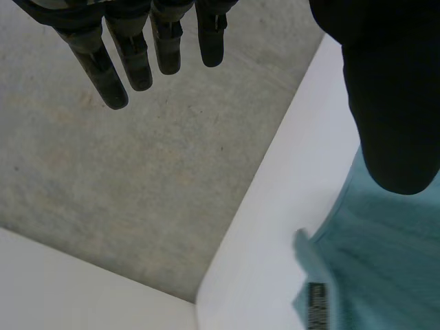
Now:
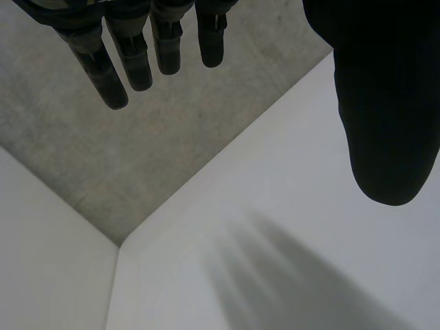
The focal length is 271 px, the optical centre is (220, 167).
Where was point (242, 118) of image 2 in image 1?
[264, 134]
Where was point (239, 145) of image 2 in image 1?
[272, 163]
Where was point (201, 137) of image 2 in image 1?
[232, 168]
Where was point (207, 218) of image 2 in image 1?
[270, 259]
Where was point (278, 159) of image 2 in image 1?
[319, 172]
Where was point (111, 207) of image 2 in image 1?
[172, 267]
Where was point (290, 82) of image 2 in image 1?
[298, 78]
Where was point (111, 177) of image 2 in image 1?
[162, 240]
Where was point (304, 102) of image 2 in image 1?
[322, 97]
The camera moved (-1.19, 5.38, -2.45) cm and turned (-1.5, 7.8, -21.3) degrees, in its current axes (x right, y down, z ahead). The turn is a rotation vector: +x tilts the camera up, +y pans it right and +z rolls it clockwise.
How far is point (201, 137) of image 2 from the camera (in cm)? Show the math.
In image 1: (232, 168)
Lens distortion: small
Corrected for the turn = (232, 168) rotated by (1.5, -7.8, 21.3) degrees = (196, 159)
Disparity in y = 159 - 137 = 22 px
Pixels from centre = 159 - 167 = -8 px
Depth = (focal length * move down - pixels from centre * move ahead) / disparity = (271 * 5.38 - (-8) * (-2.45)) / 22 = (1457.98 - 19.6) / 22 = 1438.38 / 22 = 65.4 cm
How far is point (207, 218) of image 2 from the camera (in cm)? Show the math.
In image 1: (270, 259)
Lens distortion: small
Corrected for the turn = (270, 259) rotated by (1.5, -7.8, 21.3) degrees = (198, 256)
Disparity in y = 256 - 218 = 38 px
Pixels from centre = 256 - 167 = 89 px
Depth = (focal length * move down - pixels from centre * move ahead) / disparity = (271 * 5.38 - 89 * (-2.45)) / 38 = (1457.98 - (-218.05)) / 38 = 1676.03 / 38 = 44.1 cm
